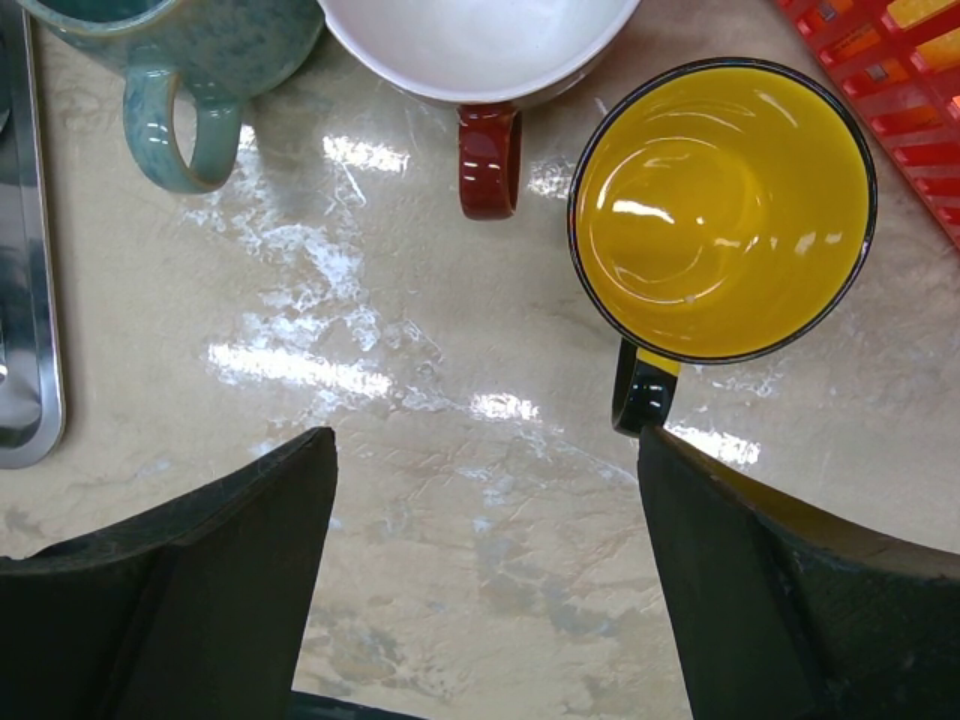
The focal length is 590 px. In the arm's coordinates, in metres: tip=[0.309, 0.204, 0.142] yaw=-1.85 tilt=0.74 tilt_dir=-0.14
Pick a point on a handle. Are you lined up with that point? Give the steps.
Handle: pixel (152, 86)
Spot straight below the gripper: (525, 366)
Offset right in the picture ~ -0.122 m
Offset up in the picture ~ 0.106 m
Picture right, in the arm's axes = (cos(yaw), sin(yaw)) = (cos(-1.85), sin(-1.85)) = (-0.276, -0.961)
Picture up, in the arm's axes = (-sin(yaw), cos(yaw)) = (0.961, -0.276)
Move = offset right * picture right + offset up * picture up = -0.122 * (-0.276, -0.961) + 0.106 * (0.961, -0.276) = (0.136, 0.088) m
New position = tip + move = (0.309, 0.204) + (0.136, 0.088) = (0.445, 0.292) m
Distance to move = sqrt(0.136**2 + 0.088**2) = 0.162 m
Lined up (within 0.02 m)? 0.162 >= 0.02, so no
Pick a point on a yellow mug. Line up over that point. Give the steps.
Yellow mug: pixel (722, 213)
Spot straight below the gripper: (525, 366)
Offset right in the picture ~ 0.082 m
Offset up in the picture ~ 0.067 m
Picture right, in the arm's axes = (cos(yaw), sin(yaw)) = (cos(-1.85), sin(-1.85)) = (-0.276, -0.961)
Picture up, in the arm's axes = (-sin(yaw), cos(yaw)) = (0.961, -0.276)
Move = offset right * picture right + offset up * picture up = 0.082 * (-0.276, -0.961) + 0.067 * (0.961, -0.276) = (0.042, -0.097) m
New position = tip + move = (0.309, 0.204) + (0.042, -0.097) = (0.351, 0.107) m
Distance to move = sqrt(0.042**2 + (-0.097)**2) = 0.106 m
Lined up before moving (within 0.02 m)? 0.106 >= 0.02, so no
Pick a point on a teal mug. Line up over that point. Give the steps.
Teal mug: pixel (225, 51)
Spot straight below the gripper: (525, 366)
Offset right in the picture ~ -0.100 m
Offset up in the picture ~ 0.119 m
Picture right, in the arm's axes = (cos(yaw), sin(yaw)) = (cos(-1.85), sin(-1.85)) = (-0.276, -0.961)
Picture up, in the arm's axes = (-sin(yaw), cos(yaw)) = (0.961, -0.276)
Move = offset right * picture right + offset up * picture up = -0.100 * (-0.276, -0.961) + 0.119 * (0.961, -0.276) = (0.142, 0.063) m
New position = tip + move = (0.309, 0.204) + (0.142, 0.063) = (0.451, 0.267) m
Distance to move = sqrt(0.142**2 + 0.063**2) = 0.155 m
Lined up before moving (within 0.02 m)? 0.155 >= 0.02, so no
